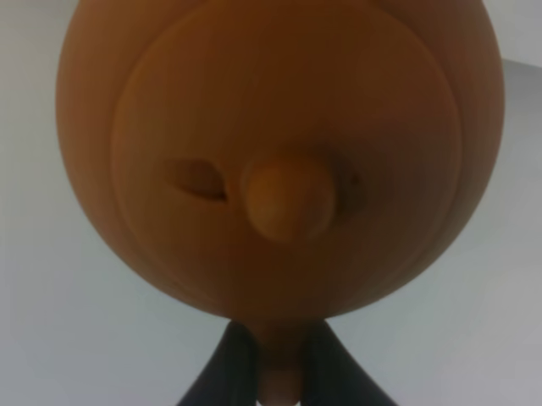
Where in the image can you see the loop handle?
(281, 372)

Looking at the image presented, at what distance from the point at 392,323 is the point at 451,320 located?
2.8 centimetres

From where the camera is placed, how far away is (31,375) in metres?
0.271

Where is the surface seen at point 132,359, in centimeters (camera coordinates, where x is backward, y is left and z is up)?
(-26.6, 7.4, -7.9)

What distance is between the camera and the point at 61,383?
0.896 feet

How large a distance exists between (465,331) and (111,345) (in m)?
0.176

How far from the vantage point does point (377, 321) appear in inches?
9.87

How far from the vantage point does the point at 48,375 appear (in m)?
0.271

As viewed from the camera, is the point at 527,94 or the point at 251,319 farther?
the point at 527,94

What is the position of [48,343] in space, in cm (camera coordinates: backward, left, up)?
(-26.3, 11.5, -7.0)

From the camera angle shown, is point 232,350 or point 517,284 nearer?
point 232,350

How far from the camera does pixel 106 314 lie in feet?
0.836

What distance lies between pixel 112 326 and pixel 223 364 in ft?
0.590

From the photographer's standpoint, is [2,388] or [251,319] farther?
[2,388]

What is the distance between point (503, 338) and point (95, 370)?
0.674 ft

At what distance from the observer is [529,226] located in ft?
0.762

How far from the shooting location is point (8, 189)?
0.745 ft

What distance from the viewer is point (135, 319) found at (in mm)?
255
